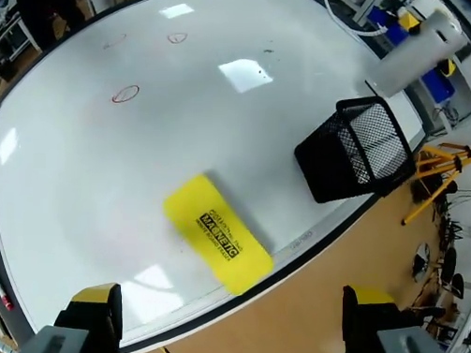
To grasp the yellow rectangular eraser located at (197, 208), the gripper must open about 5 centimetres.
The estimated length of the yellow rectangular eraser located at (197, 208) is 11 centimetres.
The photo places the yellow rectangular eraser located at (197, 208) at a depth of 17 centimetres.
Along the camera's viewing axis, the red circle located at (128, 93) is 20 centimetres out.
